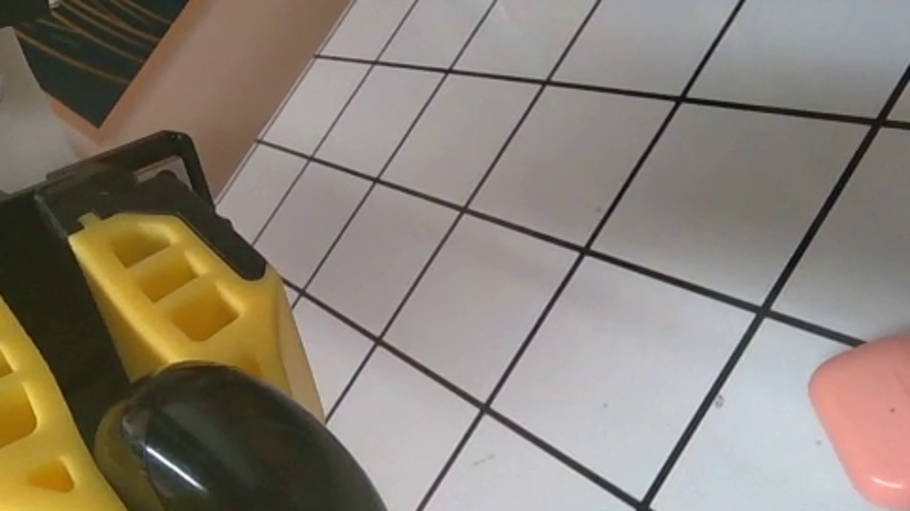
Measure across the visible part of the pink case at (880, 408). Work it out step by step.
Real size ≈ 6.0 cm
Opposite edges: (880, 338), (880, 506)
Size in the image = 506 − 338 = 168 px
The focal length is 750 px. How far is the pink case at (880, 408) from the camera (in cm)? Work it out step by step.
Depth = focal length × real size / size in the image = 750 × 6.0 / 168 = 26.8 cm
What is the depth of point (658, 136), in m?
0.40
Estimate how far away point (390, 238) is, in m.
0.52
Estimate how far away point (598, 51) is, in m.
0.47
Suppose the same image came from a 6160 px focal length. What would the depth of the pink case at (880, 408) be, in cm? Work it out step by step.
Depth = focal length × real size / size in the image = 6160 × 6.0 / 168 = 220.0 cm
